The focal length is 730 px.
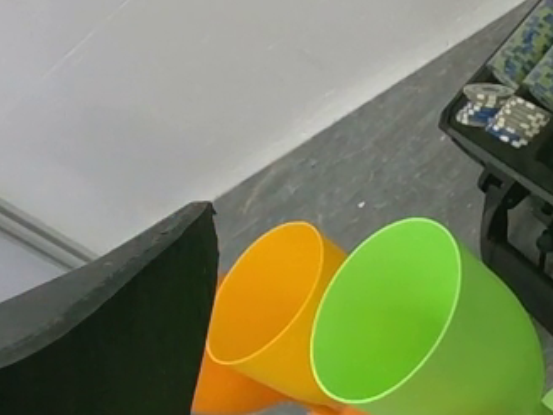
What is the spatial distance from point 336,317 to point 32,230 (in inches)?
31.49

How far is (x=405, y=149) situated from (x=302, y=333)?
13.74 inches

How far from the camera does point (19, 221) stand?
1.046 m

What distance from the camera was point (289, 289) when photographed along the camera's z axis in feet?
1.407

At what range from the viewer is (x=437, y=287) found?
33.8cm

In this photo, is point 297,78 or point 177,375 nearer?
point 177,375

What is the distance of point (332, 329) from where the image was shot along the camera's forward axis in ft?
1.094

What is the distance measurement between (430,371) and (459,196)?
1.040 ft

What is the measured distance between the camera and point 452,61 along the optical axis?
687mm

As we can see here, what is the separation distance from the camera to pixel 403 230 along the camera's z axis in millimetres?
326

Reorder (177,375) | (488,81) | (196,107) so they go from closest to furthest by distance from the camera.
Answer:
1. (177,375)
2. (488,81)
3. (196,107)

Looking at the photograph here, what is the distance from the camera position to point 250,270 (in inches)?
16.61

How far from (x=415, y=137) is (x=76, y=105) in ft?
1.395

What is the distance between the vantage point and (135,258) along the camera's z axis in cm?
11.6

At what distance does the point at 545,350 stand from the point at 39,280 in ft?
2.575

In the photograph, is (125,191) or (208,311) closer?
(208,311)

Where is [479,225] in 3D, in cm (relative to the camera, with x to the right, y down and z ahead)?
(15.2, 1.4, 53.2)

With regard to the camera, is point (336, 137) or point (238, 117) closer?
point (336, 137)

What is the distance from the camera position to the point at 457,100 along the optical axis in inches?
21.65

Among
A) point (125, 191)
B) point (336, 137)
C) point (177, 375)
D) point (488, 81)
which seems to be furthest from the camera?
point (125, 191)

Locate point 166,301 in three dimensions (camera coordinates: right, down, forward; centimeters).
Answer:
(-1.7, 1.5, 12.3)

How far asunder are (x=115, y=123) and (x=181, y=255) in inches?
31.52

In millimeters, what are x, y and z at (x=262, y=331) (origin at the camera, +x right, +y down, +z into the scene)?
(-5, 68, 420)
